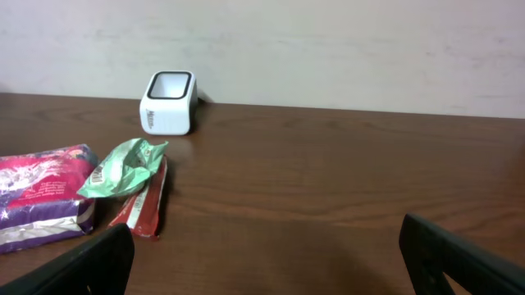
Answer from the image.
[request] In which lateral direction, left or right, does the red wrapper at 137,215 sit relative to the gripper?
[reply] Left
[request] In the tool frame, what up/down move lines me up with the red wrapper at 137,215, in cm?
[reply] Down by 11.5 cm
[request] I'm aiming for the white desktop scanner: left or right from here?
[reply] Left
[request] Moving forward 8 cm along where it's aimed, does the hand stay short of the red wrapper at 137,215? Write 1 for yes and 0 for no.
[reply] 1
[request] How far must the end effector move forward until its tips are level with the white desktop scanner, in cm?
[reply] 38.0 cm
